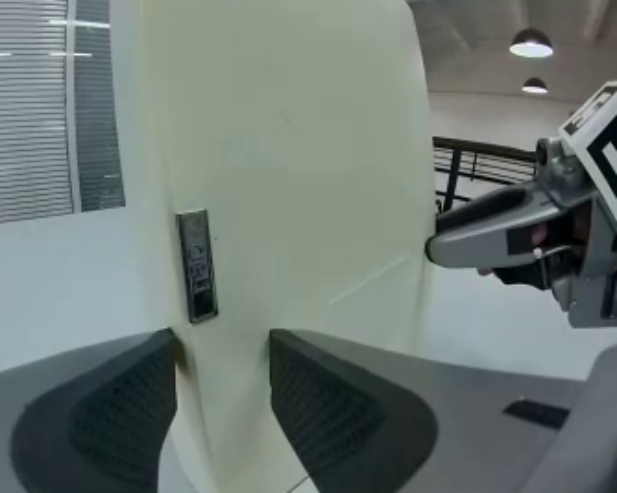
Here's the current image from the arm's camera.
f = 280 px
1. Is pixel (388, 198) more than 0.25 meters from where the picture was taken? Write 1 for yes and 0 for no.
0
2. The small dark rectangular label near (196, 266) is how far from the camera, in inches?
It's about 3.7 inches away.
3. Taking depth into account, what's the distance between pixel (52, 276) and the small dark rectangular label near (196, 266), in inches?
Roughly 15.0 inches.
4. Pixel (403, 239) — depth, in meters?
Maybe 0.178 meters.
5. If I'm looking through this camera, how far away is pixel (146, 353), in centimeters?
Depth: 7.7 centimeters.
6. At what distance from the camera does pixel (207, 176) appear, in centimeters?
I'd say 9.0 centimeters.
